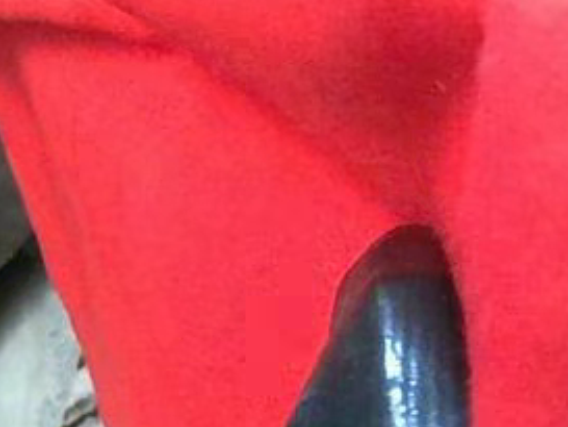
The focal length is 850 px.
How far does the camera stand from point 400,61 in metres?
0.075

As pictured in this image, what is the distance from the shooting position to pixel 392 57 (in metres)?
0.075

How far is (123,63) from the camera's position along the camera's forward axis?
5.67 inches

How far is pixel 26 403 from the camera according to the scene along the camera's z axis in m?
0.961

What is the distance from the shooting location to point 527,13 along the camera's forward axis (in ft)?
0.198

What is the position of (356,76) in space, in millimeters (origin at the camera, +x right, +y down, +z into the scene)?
(7, -13, 80)

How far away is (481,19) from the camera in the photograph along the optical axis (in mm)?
65

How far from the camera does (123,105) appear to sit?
0.477 feet

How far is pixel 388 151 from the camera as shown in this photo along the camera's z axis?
3.37 inches

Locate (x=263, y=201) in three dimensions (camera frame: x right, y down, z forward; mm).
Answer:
(-3, -2, 116)

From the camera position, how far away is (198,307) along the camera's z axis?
0.419 feet

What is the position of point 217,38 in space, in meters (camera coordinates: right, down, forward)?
(-0.008, -0.020, 0.102)

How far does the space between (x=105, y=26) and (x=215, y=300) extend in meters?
0.049
